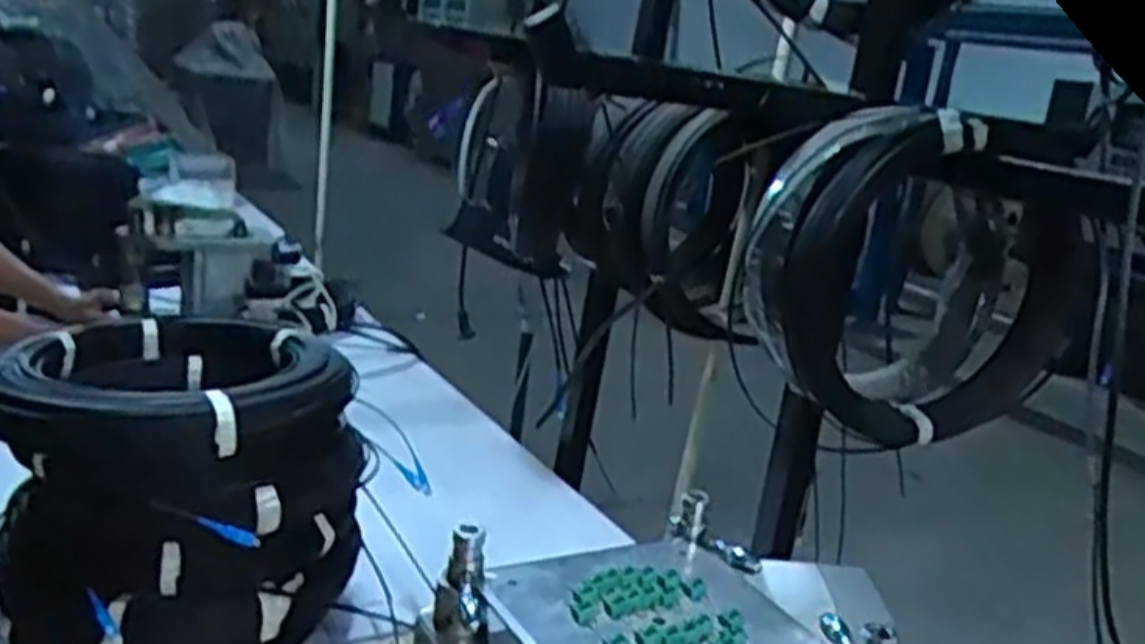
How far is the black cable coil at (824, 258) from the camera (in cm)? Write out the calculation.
Edges: (898, 105), (898, 448)
Real span ≈ 33.4 cm
Span in pixels = 448 - 105 = 343 px
Focal length ≈ 1060 px
Depth = focal length · real span / span in pixels = 1060 · 33.4 / 343 = 103.2 cm
